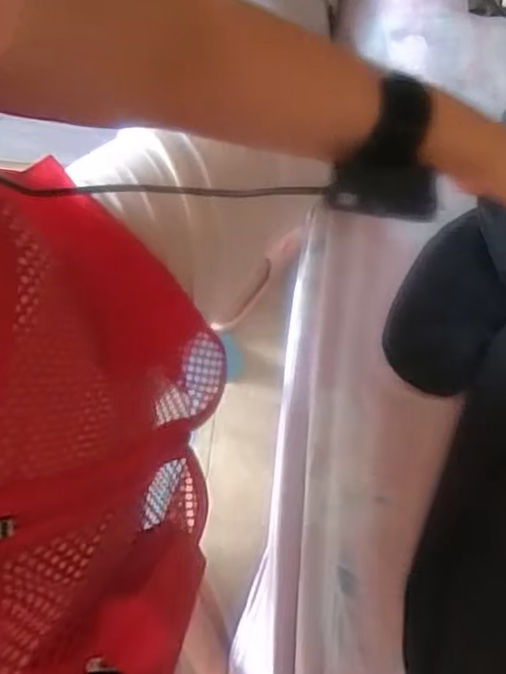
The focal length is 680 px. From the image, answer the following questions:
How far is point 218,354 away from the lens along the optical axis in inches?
22.68

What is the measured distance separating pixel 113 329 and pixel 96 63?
15.7cm

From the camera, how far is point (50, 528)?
0.373m

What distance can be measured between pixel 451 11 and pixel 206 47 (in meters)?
0.426

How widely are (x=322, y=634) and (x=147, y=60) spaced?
50.9 centimetres

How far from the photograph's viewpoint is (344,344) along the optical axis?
67.9cm

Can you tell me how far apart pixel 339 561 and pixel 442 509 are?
0.105 meters

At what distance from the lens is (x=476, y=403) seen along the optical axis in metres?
0.602

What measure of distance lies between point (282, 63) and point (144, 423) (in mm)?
240

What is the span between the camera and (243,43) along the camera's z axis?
37.1cm

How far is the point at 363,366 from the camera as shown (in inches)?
25.97

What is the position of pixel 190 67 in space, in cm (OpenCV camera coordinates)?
(-3.6, -15.8, 37.7)

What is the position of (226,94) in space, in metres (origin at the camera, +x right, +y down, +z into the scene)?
(-0.015, -0.148, 0.390)

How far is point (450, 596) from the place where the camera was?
2.137 feet

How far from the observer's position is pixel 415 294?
0.626 metres

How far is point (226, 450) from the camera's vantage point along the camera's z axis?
1119 mm

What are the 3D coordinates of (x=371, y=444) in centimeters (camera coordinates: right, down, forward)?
(11.1, 9.0, 64.5)
